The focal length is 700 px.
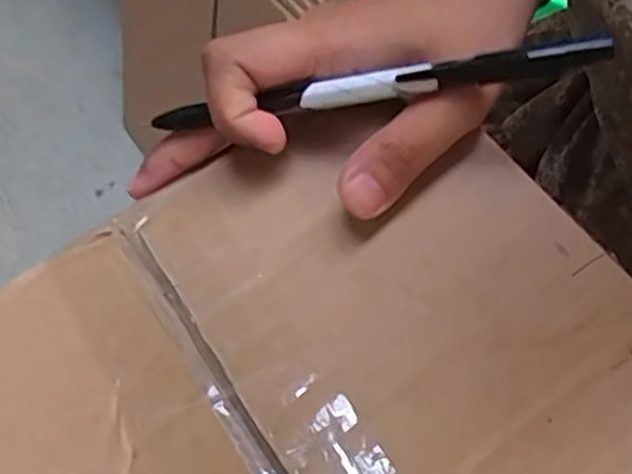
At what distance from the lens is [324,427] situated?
20.3 cm

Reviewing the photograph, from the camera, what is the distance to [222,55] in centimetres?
22.1

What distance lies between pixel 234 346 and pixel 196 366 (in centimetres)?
1.3

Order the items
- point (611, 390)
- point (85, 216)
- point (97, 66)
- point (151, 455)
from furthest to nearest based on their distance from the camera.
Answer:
point (97, 66)
point (85, 216)
point (151, 455)
point (611, 390)

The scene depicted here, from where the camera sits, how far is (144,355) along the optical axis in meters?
0.226

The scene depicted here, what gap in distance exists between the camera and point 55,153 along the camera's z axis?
1.070 m

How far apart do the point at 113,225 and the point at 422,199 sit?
10.7 cm

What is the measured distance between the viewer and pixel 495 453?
0.191 m

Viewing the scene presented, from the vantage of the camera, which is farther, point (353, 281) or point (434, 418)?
point (353, 281)

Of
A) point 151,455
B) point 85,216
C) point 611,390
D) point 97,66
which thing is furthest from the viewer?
point 97,66

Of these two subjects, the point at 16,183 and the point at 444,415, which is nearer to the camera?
the point at 444,415

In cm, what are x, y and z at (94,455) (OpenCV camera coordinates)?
(-6.3, 6.3, 21.7)

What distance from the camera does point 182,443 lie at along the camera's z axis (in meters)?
0.211

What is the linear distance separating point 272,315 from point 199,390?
3.1 cm

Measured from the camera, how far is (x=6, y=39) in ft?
3.863

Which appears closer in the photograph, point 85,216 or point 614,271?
point 614,271

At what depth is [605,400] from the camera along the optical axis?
0.191 metres

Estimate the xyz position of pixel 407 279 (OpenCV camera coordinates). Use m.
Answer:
(0.029, 0.013, 0.219)

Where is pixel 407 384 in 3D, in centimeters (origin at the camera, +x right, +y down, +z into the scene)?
(2.7, 4.3, 20.4)

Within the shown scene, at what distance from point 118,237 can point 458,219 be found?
4.58 inches

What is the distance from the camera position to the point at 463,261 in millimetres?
217

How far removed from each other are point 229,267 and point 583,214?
195mm

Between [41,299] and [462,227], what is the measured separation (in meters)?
0.139
